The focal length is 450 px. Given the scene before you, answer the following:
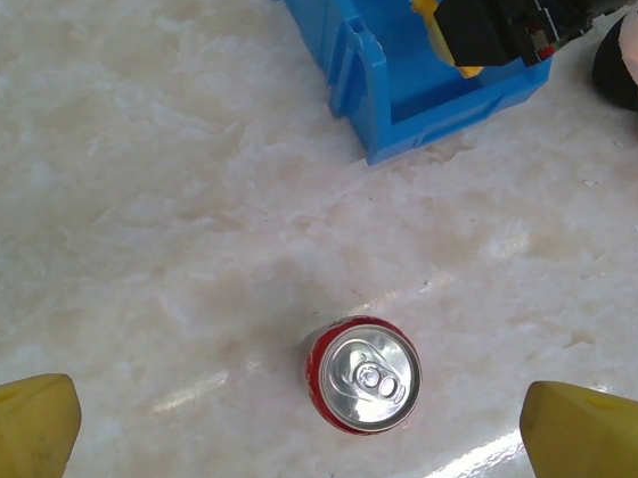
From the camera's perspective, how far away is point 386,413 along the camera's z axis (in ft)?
0.78

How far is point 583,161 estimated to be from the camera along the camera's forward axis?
0.41 m

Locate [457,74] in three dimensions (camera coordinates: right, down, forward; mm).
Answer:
(127, -152, 418)

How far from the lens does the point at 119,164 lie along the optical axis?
0.37m

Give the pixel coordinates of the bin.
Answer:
(395, 98)

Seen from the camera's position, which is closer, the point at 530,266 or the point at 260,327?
the point at 260,327

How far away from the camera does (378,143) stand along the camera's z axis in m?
0.33

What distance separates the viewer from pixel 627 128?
0.42 metres

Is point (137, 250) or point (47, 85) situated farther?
point (47, 85)

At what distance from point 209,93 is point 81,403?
27.4 centimetres

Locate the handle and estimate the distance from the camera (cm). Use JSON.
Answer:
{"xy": [424, 3], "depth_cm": 29.1}

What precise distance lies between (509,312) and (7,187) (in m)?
0.43

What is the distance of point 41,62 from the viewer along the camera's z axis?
389 mm

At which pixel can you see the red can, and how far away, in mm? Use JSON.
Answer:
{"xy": [361, 373], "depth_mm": 238}

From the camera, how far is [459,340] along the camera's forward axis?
1.189 feet

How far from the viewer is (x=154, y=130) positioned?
0.38 meters

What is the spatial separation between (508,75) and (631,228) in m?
0.17

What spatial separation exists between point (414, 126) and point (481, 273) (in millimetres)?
134

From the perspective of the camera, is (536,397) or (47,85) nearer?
(536,397)

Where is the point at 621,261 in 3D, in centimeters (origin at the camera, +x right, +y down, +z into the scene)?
(25.7, 1.9, 39.0)
